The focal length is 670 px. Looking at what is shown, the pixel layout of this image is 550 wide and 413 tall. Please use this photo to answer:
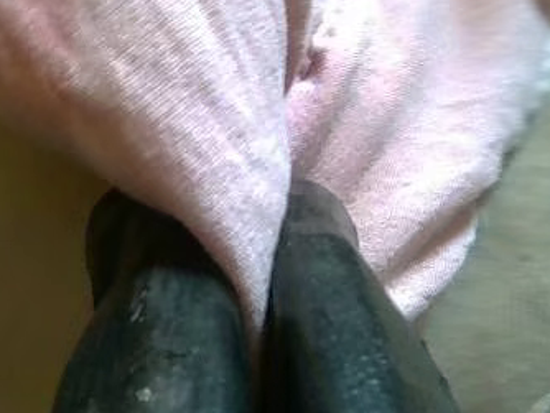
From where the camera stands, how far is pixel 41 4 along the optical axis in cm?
5.9

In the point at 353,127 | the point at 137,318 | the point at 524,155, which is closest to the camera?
the point at 137,318

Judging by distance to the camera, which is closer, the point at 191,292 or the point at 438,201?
the point at 191,292

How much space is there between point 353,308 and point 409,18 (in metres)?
0.077

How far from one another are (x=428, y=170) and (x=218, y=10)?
6.6 centimetres

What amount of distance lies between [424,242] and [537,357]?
33 millimetres

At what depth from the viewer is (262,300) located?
66 millimetres

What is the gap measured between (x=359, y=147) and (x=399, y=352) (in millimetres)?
58

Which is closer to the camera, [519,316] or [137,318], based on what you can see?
[137,318]

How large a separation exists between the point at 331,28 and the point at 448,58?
2.7 cm

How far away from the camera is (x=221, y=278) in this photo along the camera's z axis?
6.3 cm

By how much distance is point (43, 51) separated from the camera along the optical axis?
0.060 meters

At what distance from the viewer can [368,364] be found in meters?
0.059

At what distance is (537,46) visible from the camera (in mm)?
140

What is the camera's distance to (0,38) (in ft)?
0.198

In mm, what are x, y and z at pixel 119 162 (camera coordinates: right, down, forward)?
(-15, -4, 62)

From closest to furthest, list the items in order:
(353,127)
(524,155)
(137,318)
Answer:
(137,318), (353,127), (524,155)

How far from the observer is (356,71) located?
0.374 feet

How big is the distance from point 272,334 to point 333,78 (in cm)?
5.7

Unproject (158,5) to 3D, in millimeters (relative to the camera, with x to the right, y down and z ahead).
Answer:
(-11, -20, 62)

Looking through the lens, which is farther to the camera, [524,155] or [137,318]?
[524,155]

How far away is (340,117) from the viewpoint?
4.39 inches

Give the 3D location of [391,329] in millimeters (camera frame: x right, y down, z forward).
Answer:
(10, 11, 63)
